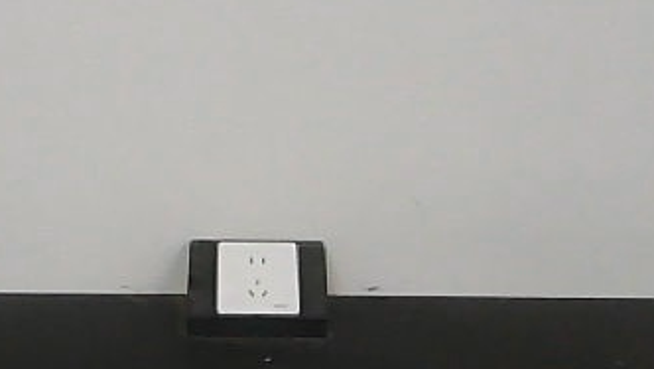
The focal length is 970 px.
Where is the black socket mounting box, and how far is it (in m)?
(314, 320), 0.992 m
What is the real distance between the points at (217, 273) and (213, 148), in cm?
13.0
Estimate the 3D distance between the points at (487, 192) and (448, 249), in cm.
7.5
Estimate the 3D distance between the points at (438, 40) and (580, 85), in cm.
15.9
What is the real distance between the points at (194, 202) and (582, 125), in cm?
41.2
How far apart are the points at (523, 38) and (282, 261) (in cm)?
32.9
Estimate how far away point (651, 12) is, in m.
0.955
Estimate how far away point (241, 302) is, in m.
0.996
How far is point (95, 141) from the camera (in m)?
1.010
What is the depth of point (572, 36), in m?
0.966
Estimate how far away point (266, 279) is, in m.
1.010
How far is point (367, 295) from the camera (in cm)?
107.5
